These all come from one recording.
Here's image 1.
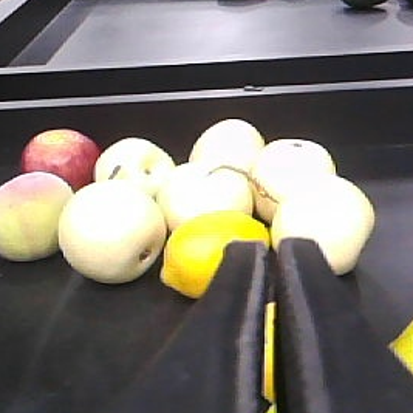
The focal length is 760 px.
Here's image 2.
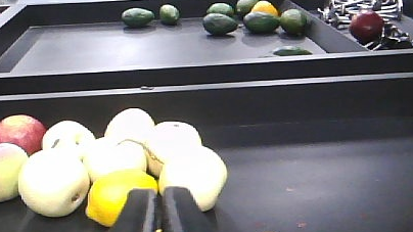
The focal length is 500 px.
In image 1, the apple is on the left.
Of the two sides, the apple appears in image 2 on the left.
